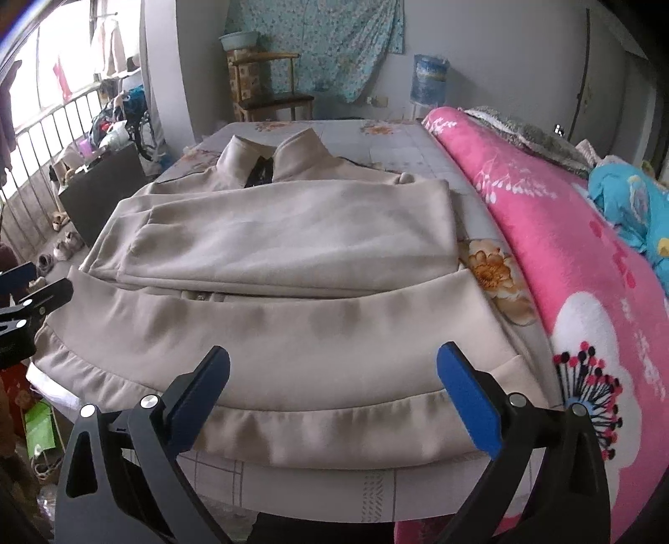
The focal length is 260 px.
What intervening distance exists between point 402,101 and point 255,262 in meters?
1.972

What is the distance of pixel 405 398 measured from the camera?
0.148 metres

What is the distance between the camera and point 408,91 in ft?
4.915

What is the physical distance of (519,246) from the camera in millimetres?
260

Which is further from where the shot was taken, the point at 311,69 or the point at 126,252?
the point at 311,69

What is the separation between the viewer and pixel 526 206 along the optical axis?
0.285 m

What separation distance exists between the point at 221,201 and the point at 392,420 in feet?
0.987

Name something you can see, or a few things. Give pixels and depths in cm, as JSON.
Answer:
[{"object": "floral sheet", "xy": [388, 138], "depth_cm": 50.1}]

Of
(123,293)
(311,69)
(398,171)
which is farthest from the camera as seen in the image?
(311,69)

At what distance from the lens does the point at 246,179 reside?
342 millimetres

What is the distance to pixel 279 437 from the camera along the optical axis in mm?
131

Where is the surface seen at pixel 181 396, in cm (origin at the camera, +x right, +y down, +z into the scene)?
(-4.9, 3.9, 6.7)

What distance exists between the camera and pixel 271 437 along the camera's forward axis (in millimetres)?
131

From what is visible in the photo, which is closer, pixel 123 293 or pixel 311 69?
pixel 123 293

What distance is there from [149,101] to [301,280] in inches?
83.30

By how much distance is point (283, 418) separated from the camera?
0.456 ft

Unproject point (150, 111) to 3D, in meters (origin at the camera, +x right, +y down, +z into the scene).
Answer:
(-1.366, -1.248, 1.264)

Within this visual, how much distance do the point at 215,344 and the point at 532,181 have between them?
0.532m
